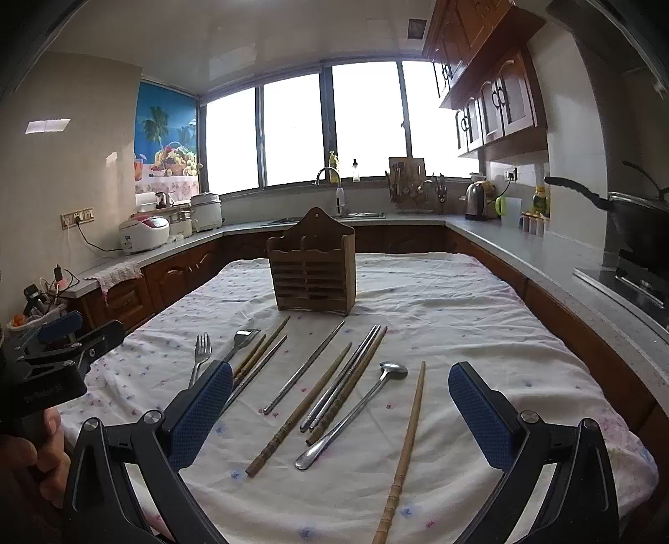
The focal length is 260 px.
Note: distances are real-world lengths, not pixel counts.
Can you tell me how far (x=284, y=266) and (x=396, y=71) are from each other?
228.8 centimetres

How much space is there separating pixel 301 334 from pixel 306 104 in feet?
7.487

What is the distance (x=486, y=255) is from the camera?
773 millimetres

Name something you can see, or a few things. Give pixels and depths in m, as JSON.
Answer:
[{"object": "utensils", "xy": [335, 385], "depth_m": 0.281}, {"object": "cloth", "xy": [481, 318], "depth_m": 0.390}, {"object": "holder", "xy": [312, 271], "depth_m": 0.446}]

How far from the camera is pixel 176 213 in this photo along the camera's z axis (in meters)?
1.494

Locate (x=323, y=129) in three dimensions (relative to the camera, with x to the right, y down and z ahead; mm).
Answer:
(-143, -1362, 1939)

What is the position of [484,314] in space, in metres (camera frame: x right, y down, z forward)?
(0.257, 0.050, 0.404)

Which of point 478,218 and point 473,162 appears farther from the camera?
point 473,162

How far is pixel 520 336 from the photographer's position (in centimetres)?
31.9

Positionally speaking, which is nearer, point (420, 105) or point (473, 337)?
point (473, 337)

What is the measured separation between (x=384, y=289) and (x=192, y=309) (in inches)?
16.95

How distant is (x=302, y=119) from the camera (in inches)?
76.76

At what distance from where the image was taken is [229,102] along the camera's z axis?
6.352 feet

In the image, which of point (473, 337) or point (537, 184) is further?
point (537, 184)

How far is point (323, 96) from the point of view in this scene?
1827 mm

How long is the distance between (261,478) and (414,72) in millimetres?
2614

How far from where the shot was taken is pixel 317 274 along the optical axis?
44.7cm

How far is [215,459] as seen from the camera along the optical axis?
0.587 ft
